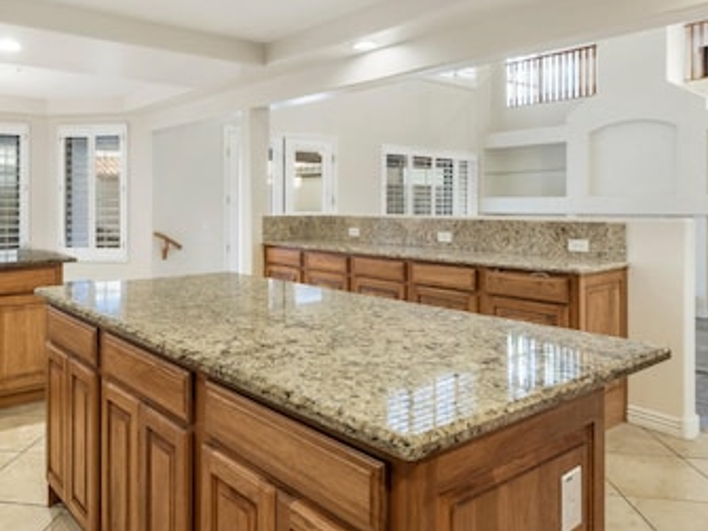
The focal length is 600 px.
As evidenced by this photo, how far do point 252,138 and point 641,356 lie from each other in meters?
3.92

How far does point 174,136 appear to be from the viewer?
647 cm

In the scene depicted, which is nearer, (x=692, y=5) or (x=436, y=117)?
(x=692, y=5)

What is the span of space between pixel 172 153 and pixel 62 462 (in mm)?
4734

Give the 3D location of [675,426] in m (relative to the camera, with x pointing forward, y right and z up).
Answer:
(3.64, 1.70, -0.84)

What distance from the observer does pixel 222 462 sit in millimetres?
1409

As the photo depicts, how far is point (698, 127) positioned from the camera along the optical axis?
766 cm

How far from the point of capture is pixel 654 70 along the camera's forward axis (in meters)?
7.95

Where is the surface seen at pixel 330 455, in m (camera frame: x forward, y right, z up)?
(1.15, -0.05, -0.35)

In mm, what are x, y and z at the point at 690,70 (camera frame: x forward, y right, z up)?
(8079, 4202, 2520)

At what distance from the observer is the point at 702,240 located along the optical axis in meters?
7.90

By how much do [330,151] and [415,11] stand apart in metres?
4.35

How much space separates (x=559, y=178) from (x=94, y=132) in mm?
7209

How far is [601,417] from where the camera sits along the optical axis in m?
1.51

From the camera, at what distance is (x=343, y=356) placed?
149 centimetres

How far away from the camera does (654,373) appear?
3668mm

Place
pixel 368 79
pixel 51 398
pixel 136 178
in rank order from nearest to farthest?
pixel 51 398
pixel 368 79
pixel 136 178

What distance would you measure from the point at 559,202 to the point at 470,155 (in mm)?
1565

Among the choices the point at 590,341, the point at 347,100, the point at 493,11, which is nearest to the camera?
the point at 590,341

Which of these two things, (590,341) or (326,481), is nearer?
(326,481)

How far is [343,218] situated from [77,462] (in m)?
3.54

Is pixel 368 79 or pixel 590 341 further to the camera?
pixel 368 79

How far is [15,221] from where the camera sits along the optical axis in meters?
6.11
